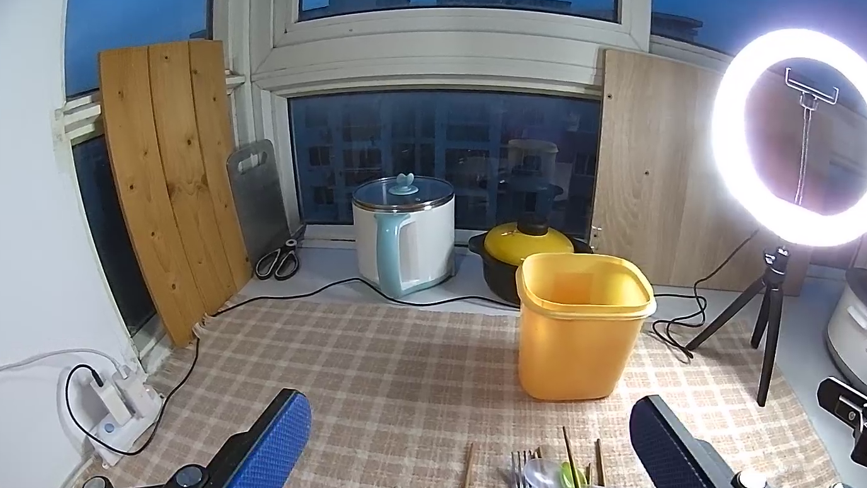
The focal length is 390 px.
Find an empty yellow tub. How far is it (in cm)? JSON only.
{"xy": [579, 323], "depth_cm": 36.1}
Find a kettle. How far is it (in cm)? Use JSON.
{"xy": [406, 241], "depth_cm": 56.7}
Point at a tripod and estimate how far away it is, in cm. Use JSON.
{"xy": [774, 316], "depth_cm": 38.8}
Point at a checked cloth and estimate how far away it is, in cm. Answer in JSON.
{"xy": [371, 392], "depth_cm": 43.8}
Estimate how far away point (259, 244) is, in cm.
67.9
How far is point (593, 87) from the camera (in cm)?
57.9
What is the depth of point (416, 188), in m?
0.620
